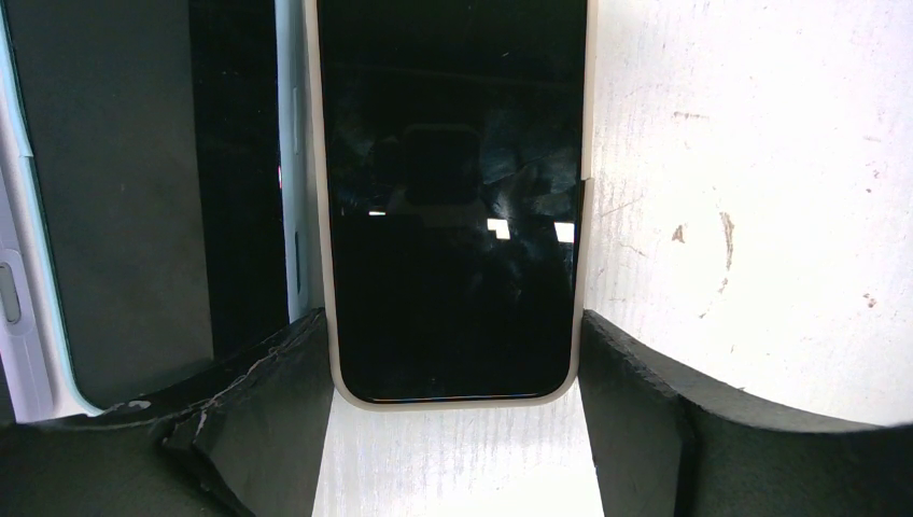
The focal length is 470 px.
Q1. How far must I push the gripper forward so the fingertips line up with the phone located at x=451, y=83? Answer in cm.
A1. Around 3.0 cm.

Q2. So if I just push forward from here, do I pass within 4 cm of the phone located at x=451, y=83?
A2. Nope.

